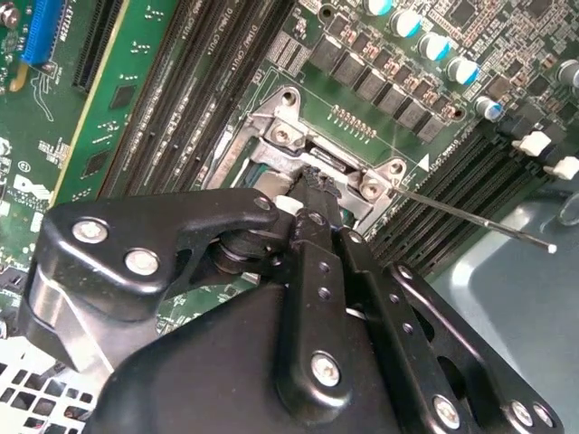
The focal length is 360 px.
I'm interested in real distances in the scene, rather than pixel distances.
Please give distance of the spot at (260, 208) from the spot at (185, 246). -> ~1.2 in.
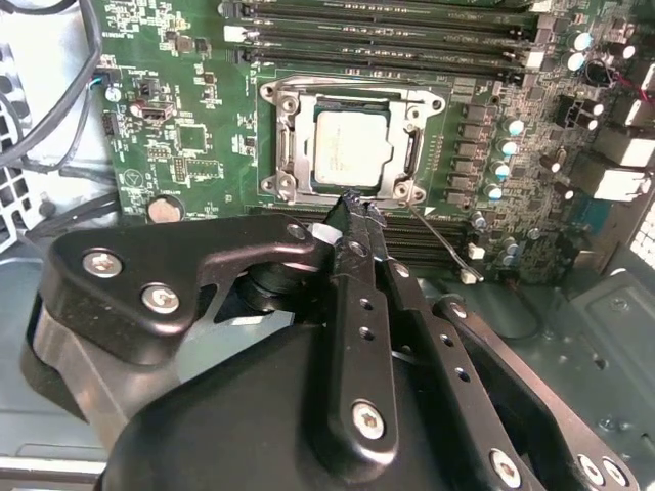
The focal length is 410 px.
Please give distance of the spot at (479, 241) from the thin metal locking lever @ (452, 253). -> ~0.8 in.
